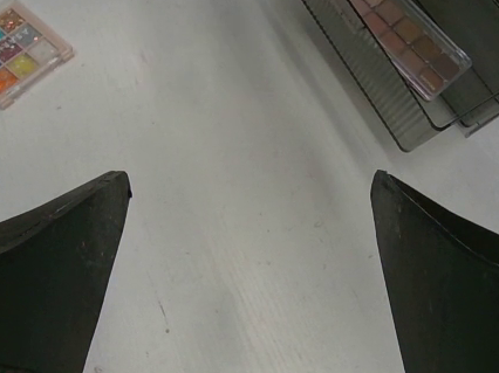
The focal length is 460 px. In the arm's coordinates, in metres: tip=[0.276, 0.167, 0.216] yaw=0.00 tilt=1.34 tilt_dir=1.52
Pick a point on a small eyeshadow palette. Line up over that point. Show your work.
Small eyeshadow palette: pixel (6, 48)
Where the gripper would land: (199, 276)
Error right in the picture ~ -0.164 m
Error up in the picture ~ 0.164 m
Picture right, in the arm's axes = (cos(yaw), sin(yaw)) = (cos(0.00), sin(0.00)) = (1.000, 0.000)
Picture up, in the arm's axes = (-sin(yaw), cos(yaw)) = (0.000, 1.000)
Move = error right * picture right + error up * picture up = -0.164 * (1.000, 0.000) + 0.164 * (0.000, 1.000) = (-0.164, 0.164) m
New position = tip + move = (0.276, 0.167) + (-0.164, 0.164) = (0.112, 0.331) m
Length of the move = sqrt((-0.164)**2 + 0.164**2) = 0.232 m
Lined up before the move (within 0.02 m)? 0.232 >= 0.02, so no
